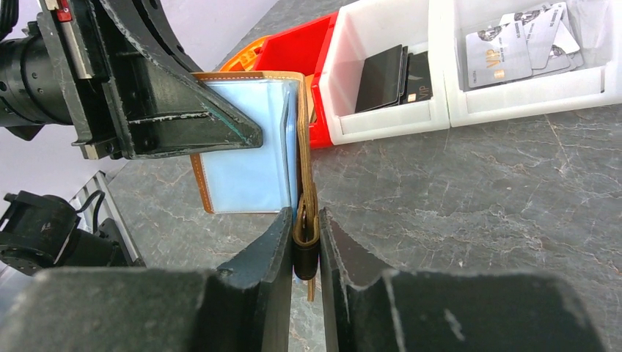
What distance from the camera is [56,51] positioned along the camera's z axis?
16.8 cm

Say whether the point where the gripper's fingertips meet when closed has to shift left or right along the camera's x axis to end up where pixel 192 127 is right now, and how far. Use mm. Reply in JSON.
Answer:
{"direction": "left", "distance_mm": 72}

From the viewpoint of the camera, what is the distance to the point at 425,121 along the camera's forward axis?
29.6 centimetres

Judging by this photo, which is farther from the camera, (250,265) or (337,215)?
(337,215)

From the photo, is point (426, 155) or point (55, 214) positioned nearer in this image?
point (426, 155)

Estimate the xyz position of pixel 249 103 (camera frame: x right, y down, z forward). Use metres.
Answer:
(-0.037, -0.045, 0.194)

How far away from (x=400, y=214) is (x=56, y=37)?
27.5 centimetres

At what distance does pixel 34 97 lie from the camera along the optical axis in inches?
7.58

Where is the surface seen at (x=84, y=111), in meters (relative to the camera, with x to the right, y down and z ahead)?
(-0.128, -0.037, 0.178)

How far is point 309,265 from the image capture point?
123mm

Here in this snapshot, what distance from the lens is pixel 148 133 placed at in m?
0.20

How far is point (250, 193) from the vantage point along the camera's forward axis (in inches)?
8.60

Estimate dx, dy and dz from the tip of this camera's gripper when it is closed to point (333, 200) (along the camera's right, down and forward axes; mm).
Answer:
(27, 8, 192)

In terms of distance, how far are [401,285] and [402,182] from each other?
0.953ft

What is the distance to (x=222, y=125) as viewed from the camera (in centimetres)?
19.7

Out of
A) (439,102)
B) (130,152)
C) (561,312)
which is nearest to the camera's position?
(561,312)

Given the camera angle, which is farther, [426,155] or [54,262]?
[54,262]

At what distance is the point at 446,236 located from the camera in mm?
263

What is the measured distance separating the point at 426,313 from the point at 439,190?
0.913 ft

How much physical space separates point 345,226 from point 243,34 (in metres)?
0.65

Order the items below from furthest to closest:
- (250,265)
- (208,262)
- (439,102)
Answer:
(208,262)
(439,102)
(250,265)

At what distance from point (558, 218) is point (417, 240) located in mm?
102

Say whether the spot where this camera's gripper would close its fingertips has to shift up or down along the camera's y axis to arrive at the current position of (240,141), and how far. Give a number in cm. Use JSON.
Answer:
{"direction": "up", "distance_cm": 3.9}

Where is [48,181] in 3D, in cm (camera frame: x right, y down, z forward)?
(-54.0, 0.9, 64.8)

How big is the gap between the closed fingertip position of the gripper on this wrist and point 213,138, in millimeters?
89

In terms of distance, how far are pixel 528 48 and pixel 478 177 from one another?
0.15 meters

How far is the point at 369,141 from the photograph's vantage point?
362 mm
